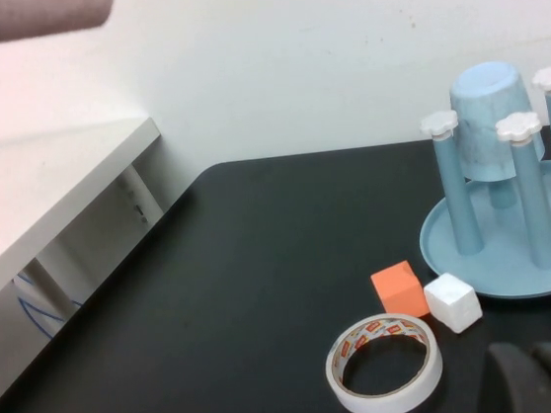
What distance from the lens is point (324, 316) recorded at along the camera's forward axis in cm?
53.6

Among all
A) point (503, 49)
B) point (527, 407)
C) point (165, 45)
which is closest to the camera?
point (527, 407)

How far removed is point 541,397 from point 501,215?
47.8 centimetres

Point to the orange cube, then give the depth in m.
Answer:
(402, 286), 0.477 m

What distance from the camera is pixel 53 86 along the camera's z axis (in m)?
1.061

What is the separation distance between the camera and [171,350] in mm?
593

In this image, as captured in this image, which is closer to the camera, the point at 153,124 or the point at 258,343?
the point at 258,343

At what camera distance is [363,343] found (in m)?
0.481

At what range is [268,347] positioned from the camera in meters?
0.535

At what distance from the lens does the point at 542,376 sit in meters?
0.096

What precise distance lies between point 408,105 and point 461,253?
0.967 feet

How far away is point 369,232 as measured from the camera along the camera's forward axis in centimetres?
61.2

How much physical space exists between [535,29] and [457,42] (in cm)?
8.3

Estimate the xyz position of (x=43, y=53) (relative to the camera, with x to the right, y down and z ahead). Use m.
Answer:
(-0.386, -0.255, 1.016)

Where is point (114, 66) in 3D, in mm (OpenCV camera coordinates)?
(-255, -221, 959)

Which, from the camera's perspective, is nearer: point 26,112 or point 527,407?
point 527,407

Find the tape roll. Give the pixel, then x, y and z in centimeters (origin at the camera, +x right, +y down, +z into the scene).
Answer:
[385,364], at (8.5, 12.2, 45.8)

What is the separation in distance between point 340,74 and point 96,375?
0.466 m

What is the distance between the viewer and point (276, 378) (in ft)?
1.637
